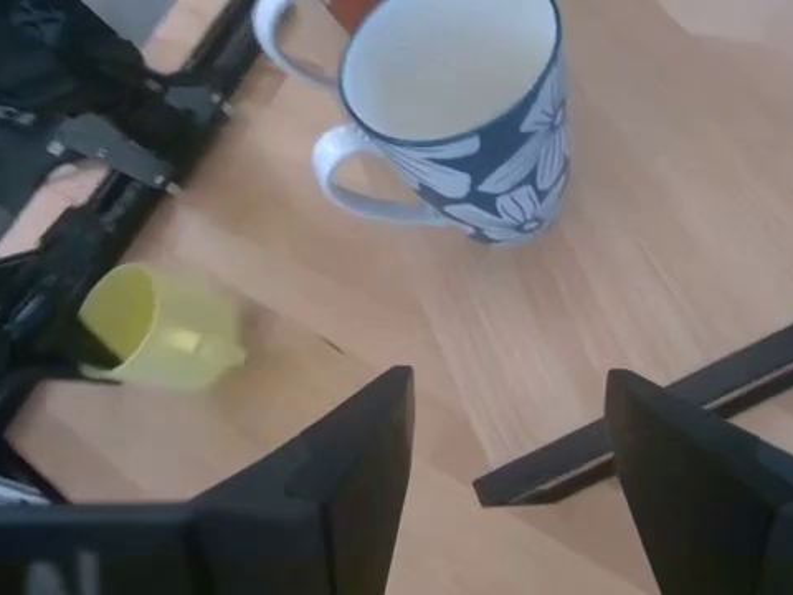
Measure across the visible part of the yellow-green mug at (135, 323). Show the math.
Real size ≈ 12.4 cm
Edge pixels: (79, 315), (237, 338)
Apparent size = √((237 − 79)² + (338 − 315)²) = 160 px
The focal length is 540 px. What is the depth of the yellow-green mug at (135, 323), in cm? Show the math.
Distance = focal length × real size / apparent size = 540 × 12.4 / 160 = 41.9 cm
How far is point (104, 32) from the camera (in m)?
0.498
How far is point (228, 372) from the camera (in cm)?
48.2
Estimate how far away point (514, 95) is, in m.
0.180
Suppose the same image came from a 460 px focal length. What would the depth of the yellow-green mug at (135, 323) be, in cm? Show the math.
Distance = focal length × real size / apparent size = 460 × 12.4 / 160 = 35.6 cm
